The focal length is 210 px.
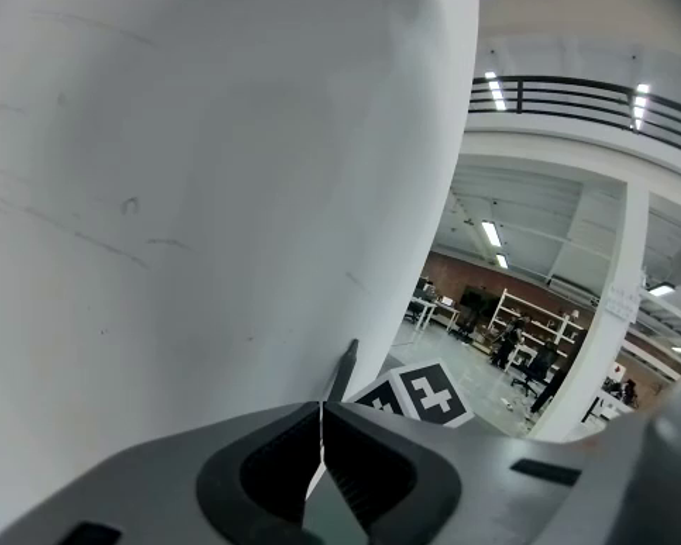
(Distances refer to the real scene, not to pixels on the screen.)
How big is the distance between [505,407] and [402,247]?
4176 millimetres

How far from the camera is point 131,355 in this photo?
0.390 ft

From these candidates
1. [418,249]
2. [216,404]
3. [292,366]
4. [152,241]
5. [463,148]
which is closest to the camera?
[152,241]

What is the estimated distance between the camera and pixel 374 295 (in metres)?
0.309

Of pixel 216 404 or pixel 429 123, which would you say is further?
pixel 429 123

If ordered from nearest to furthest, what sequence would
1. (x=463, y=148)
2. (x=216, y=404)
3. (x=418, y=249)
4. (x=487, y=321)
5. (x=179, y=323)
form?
(x=179, y=323) → (x=216, y=404) → (x=418, y=249) → (x=463, y=148) → (x=487, y=321)

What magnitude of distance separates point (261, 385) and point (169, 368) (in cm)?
10.8

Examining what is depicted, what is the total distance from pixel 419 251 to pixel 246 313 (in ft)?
0.955

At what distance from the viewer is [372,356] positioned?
1.204 ft

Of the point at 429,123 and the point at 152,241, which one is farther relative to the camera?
the point at 429,123

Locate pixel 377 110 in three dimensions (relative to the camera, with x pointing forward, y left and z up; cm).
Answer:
(21.6, -4.4, 18.5)

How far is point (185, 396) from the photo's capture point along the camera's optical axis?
0.516 ft

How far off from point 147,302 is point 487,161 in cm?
281.3

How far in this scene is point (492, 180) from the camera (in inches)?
105.17

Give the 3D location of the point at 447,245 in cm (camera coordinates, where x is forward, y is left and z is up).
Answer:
(654.2, -341.4, 90.0)

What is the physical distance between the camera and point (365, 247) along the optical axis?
0.267 meters

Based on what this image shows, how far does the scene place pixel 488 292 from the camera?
6.040m

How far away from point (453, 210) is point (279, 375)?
459.4cm

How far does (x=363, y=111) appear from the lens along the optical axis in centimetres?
20.5

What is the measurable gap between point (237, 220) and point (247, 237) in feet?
0.054

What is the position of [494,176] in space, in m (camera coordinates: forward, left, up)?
(2.551, -2.109, 1.354)

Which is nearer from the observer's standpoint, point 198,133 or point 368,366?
point 198,133

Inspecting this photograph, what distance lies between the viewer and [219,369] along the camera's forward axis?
17.8 cm
